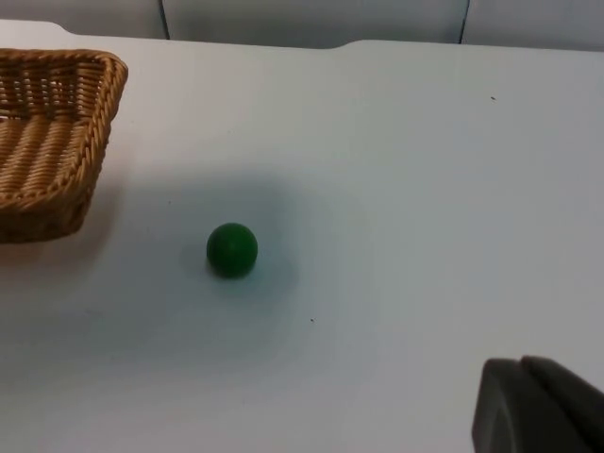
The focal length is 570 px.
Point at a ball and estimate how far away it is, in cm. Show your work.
Location: (231, 250)
Endpoints: (232, 223), (232, 278)
Apparent size = 278 − 223 = 55 px
True size ≈ 4.7 cm
Distance = focal length × true size / apparent size = 570 × 4.7 / 55 = 48.7 cm
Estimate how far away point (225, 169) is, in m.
0.59
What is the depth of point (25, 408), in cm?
41.9
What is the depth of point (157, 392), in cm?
42.6
